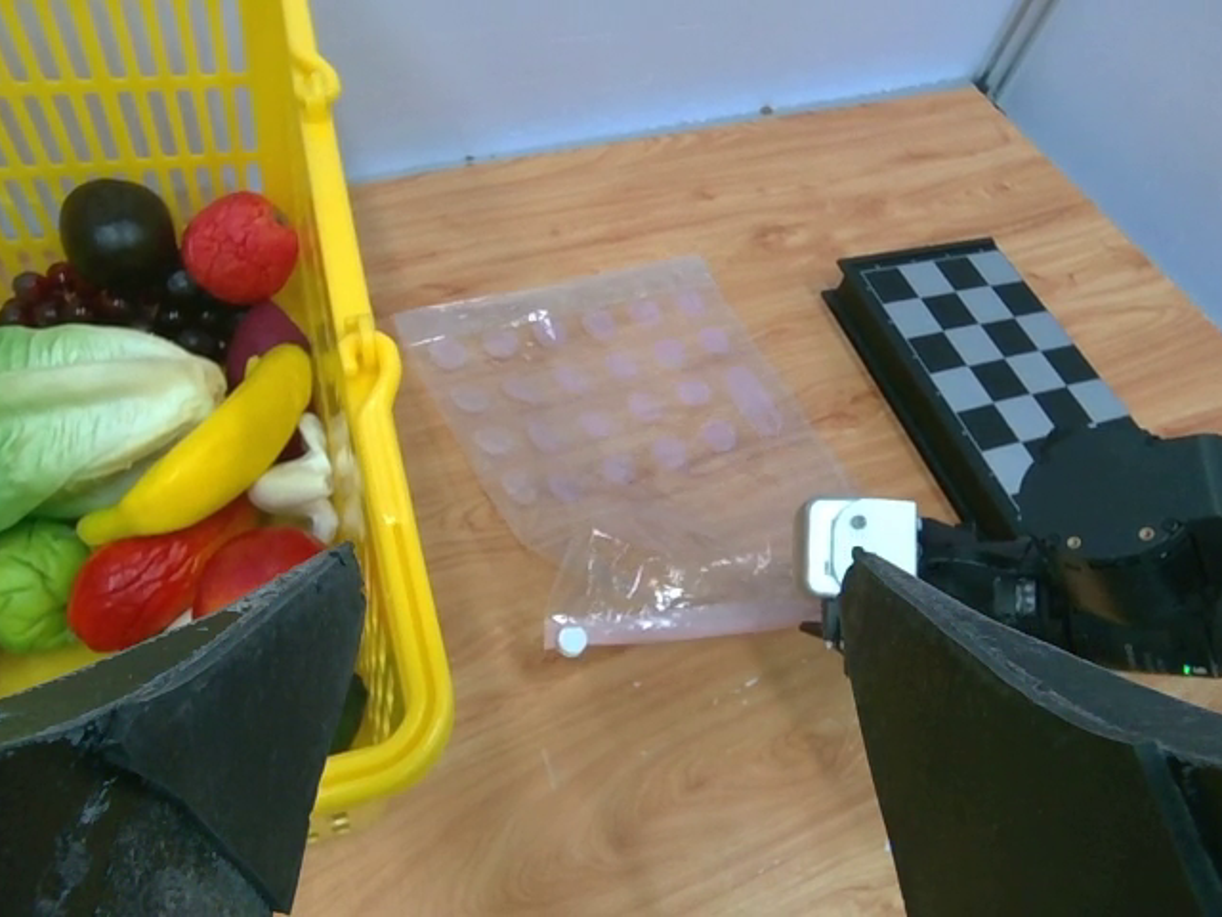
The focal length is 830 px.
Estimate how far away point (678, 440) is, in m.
0.59
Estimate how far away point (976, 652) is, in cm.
9.6
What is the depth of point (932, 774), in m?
0.11
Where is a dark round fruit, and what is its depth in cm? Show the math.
Pixel: (119, 237)
Edges: (106, 177), (130, 295)
Size in pixels = √((130 - 106)² + (295 - 177)²) = 120 px
Physical size ≈ 6.8 cm
Depth = focal length · physical size / size in pixels = 830 · 6.8 / 120 = 47.0 cm
